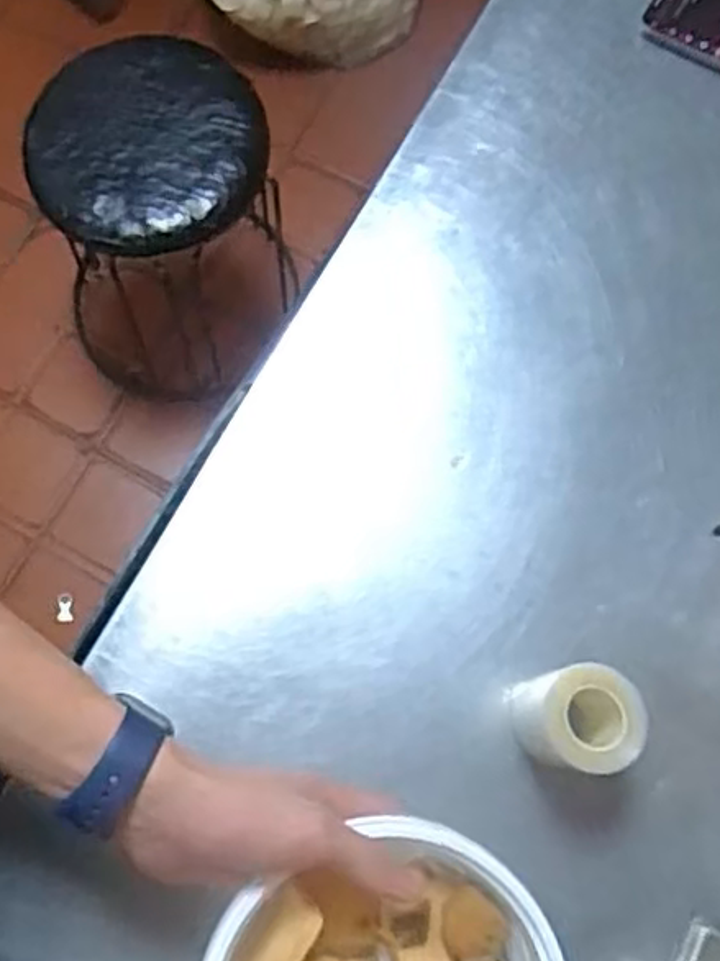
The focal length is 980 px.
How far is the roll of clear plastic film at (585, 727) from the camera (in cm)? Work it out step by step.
Edges: (508, 718), (648, 718)
Physical size ≈ 7.7 cm
Apparent size = 648 − 508 = 140 px
Distance from the camera = focal length × physical size / apparent size = 980 × 7.7 / 140 = 53.9 cm
